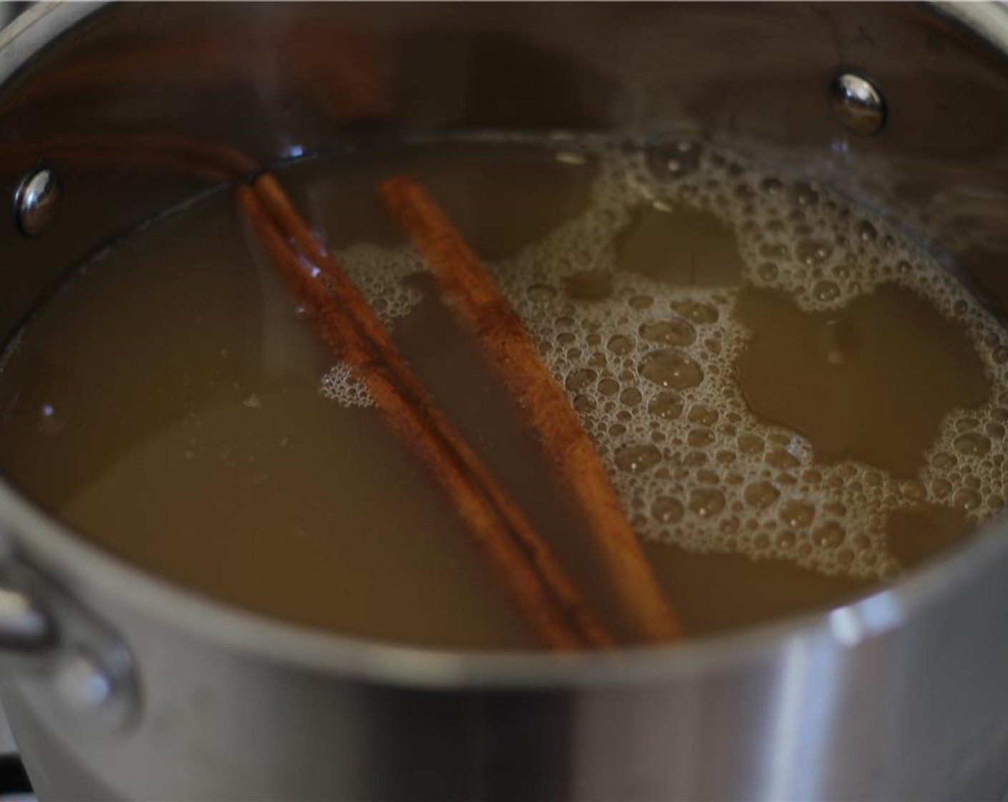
Looking at this photo, what's the depth of the cinnamon stick at (420, 424)? (Unit: mm) Roughly is fine.
The camera is separated from the cinnamon stick at (420, 424) by 390 mm.
length the shiny metal rivet at (37, 202) please
(Unit: mm) Roughly is fine.
The estimated length of the shiny metal rivet at (37, 202) is 13 mm.
What's the camera depth reading for the shiny metal rivet at (37, 202)? (Unit: mm) Roughly is fine.
The distance between the lens and the shiny metal rivet at (37, 202) is 410 mm.
